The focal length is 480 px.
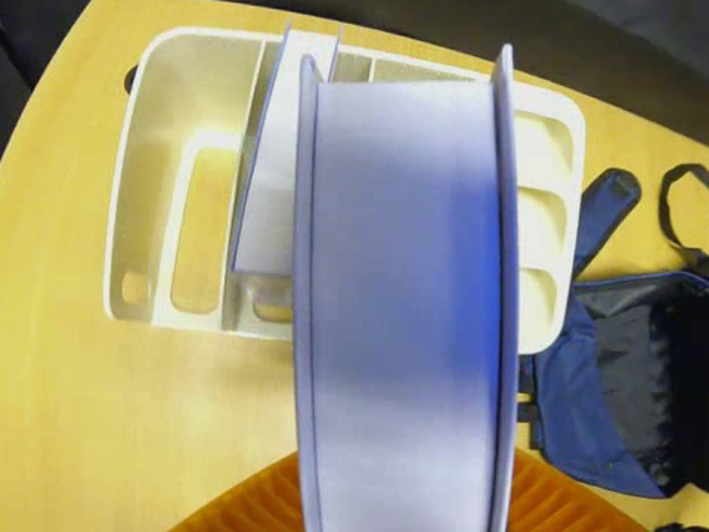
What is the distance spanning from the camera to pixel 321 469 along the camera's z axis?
8.4 centimetres

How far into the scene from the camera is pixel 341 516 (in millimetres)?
83

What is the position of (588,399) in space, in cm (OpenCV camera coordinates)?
(25.6, 17.4, 45.6)

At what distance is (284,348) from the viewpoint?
0.422m

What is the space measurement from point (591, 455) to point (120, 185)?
0.558 metres

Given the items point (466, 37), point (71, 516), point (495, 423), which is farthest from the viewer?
point (466, 37)

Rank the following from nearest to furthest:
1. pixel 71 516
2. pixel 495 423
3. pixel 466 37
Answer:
1. pixel 495 423
2. pixel 71 516
3. pixel 466 37

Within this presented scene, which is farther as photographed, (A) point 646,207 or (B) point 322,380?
(A) point 646,207

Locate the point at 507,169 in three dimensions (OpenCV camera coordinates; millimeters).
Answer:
(28, -20, 81)

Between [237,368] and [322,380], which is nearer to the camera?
[322,380]

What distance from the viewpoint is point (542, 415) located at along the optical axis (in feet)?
1.436

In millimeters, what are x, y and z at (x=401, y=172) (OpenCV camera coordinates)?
(8, -19, 83)

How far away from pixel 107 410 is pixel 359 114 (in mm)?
433

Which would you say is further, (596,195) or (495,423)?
(596,195)

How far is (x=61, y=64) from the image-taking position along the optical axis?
16.91 inches

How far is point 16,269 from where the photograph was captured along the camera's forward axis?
39.2cm

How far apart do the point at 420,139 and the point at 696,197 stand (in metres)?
0.683

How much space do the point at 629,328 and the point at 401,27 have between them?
1.574 ft

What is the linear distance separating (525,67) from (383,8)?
196 mm

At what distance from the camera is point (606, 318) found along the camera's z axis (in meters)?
0.464

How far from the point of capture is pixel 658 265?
526 millimetres

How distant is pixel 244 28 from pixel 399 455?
541mm

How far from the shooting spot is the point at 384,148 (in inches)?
3.29
